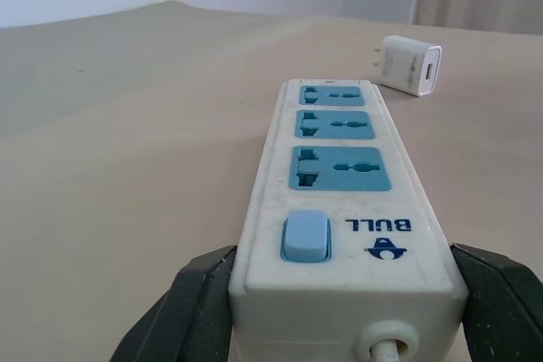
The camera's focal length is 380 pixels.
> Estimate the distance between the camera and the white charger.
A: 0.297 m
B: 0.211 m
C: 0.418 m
A
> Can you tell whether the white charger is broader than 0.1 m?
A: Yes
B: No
B
